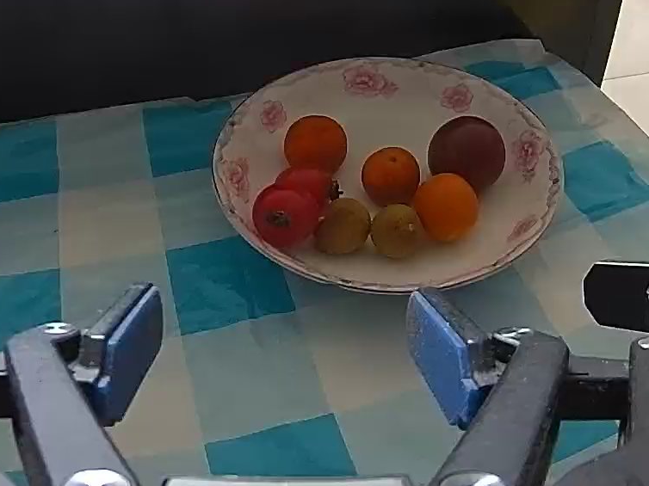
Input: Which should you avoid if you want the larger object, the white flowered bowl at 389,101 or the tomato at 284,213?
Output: the tomato
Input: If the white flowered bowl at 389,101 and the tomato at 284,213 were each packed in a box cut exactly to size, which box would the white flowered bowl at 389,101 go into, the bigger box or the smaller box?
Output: the bigger box
